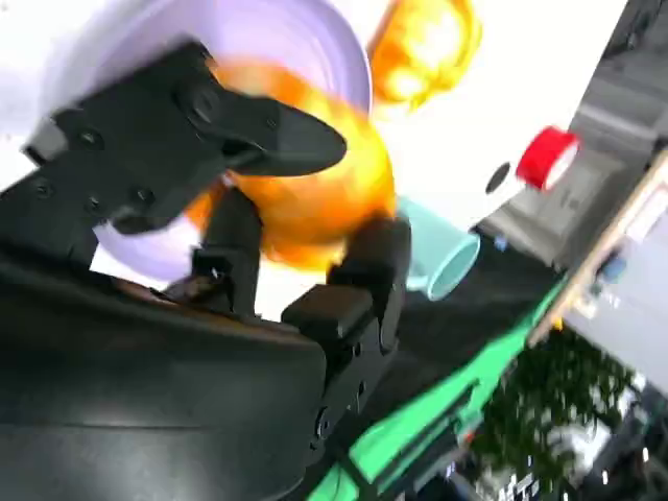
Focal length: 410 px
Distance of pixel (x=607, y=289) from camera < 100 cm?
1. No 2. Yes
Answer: 1. No
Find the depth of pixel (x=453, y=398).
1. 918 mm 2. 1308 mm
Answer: 1. 918 mm
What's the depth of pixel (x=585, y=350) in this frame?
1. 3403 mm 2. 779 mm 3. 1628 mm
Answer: 1. 3403 mm
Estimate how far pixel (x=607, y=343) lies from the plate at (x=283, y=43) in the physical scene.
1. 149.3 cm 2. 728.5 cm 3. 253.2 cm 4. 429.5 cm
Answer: 3. 253.2 cm
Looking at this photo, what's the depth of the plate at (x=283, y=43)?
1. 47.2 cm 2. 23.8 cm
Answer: 2. 23.8 cm
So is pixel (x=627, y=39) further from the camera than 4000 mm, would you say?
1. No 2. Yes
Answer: 1. No
